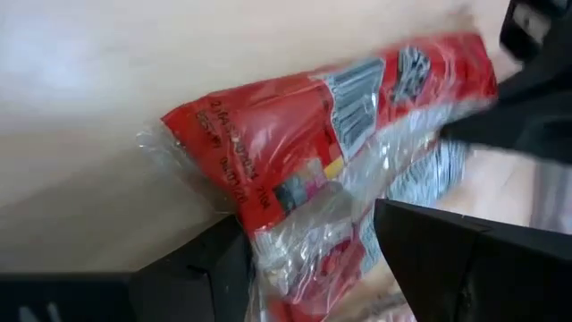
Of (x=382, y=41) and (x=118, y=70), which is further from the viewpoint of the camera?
(x=382, y=41)

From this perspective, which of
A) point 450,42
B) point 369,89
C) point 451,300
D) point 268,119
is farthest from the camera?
point 450,42

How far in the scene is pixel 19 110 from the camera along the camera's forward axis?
5.8 cm

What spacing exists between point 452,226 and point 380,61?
73 mm

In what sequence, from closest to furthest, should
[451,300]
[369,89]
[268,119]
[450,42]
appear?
[451,300] → [268,119] → [369,89] → [450,42]

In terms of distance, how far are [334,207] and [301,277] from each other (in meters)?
0.027

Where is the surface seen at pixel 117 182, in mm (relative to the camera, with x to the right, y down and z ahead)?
(-42, 5, 71)

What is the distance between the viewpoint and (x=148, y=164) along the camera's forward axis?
7.4cm

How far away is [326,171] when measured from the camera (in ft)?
0.334

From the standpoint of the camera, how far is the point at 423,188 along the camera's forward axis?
14.1 centimetres

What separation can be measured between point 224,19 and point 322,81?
3.7 cm

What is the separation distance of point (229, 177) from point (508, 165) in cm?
29.9

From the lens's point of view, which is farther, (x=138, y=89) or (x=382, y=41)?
(x=382, y=41)

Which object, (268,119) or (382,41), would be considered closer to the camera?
(268,119)

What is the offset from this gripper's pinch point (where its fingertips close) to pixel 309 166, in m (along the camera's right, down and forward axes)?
(-0.003, -0.018, -0.013)

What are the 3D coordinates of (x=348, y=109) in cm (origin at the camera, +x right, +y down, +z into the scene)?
(2.2, -1.9, 10.5)

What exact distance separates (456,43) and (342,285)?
0.125 m

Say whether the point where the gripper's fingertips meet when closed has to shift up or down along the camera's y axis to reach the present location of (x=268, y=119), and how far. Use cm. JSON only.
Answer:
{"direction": "up", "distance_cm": 3.2}

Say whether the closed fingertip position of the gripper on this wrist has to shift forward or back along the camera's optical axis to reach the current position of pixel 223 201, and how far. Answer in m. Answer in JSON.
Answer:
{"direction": "back", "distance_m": 0.023}

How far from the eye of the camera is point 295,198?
0.095 m

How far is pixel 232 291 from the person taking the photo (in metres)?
0.075

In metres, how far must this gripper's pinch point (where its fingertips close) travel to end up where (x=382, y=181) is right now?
0.034

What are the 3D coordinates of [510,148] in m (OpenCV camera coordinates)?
(0.116, -0.008, 0.149)

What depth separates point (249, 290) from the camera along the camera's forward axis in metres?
0.093

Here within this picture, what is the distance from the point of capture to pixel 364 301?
0.141 meters

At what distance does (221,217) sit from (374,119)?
0.227 ft

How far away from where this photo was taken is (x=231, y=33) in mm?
83
